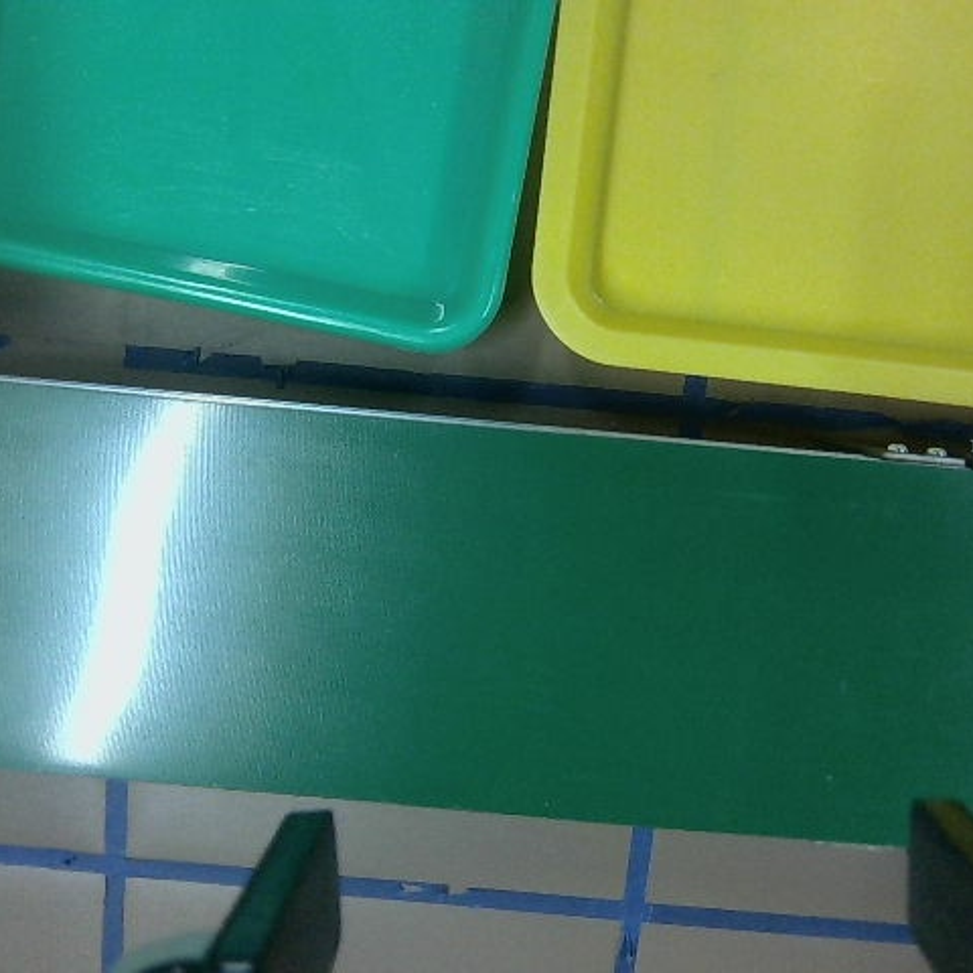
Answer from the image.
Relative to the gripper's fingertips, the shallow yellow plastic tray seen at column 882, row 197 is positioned 128 millimeters right, 152 millimeters up and 254 millimeters forward.
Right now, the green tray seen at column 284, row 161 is 327 millimeters from the gripper tips.
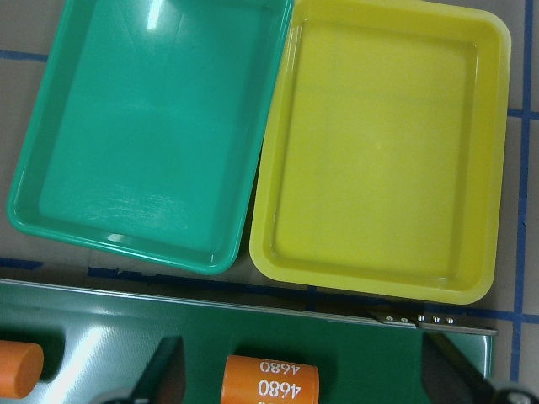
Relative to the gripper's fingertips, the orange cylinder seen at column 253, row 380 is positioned 27 millimeters left, 115 millimeters down and 165 millimeters forward.
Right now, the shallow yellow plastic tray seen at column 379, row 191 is 314 millimeters from the gripper tips.
